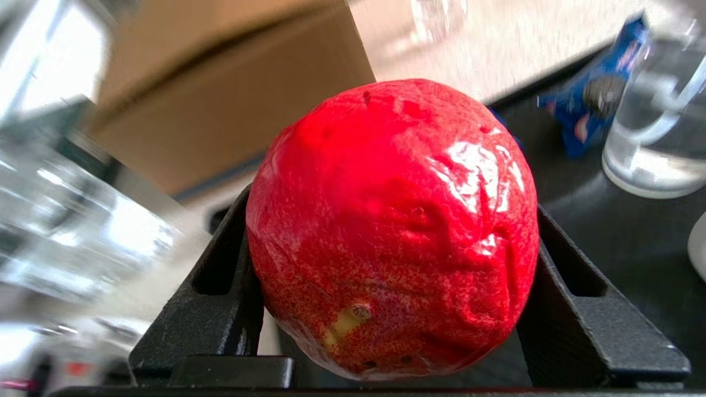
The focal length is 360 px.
Q: Range to point (314, 98) in millimeters?
A: 378
Q: From this vantage point, how far off is point (340, 83) in millimeters?
A: 371
Q: Give the depth of point (483, 95) relative to the camera. [millimeters]
A: 360
Q: Give me the direct distance from point (340, 83) to point (314, 98). [millimeters]
A: 32
